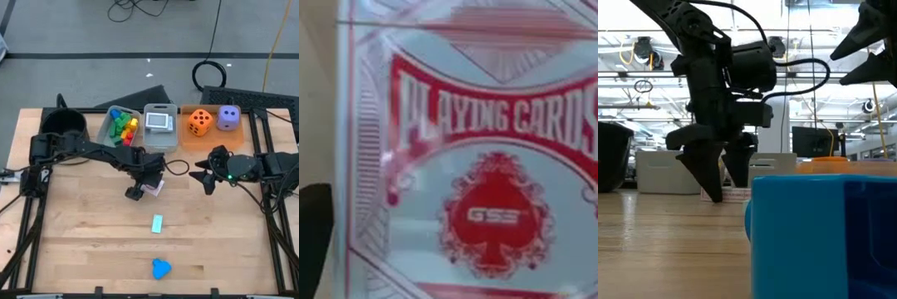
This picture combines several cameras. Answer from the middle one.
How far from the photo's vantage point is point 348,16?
0.09 metres

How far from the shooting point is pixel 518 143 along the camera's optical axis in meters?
0.09

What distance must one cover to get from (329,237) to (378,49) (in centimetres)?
4.2

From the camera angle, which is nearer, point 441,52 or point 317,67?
point 441,52

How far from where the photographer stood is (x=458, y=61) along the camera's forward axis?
0.09m

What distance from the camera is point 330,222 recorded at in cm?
10.4

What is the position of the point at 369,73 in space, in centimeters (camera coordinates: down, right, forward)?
(-1.5, -1.6, 9.5)

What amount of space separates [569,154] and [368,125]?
4.0cm

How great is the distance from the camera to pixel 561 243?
0.315ft

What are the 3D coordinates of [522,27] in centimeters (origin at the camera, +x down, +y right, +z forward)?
(-2.3, 1.4, 9.0)

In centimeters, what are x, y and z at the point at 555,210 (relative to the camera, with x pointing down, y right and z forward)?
(1.2, 2.1, 9.5)

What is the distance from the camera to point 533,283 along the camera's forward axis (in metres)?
0.10

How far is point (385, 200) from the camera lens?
0.322ft

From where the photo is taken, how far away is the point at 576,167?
3.66 inches

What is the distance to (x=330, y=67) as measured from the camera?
0.11m

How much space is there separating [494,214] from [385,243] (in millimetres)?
23

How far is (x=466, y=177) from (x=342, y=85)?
0.03 m

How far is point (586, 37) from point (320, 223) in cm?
6.4

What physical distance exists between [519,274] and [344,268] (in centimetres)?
3.6
